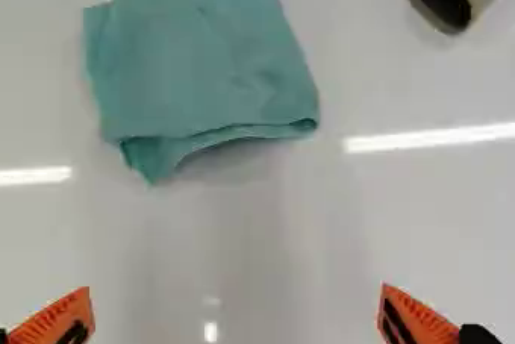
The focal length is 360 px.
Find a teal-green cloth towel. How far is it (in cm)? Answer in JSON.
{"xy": [194, 58], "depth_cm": 31.3}
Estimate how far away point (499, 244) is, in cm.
31.5
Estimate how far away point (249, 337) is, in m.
0.298
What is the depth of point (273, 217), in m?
0.322
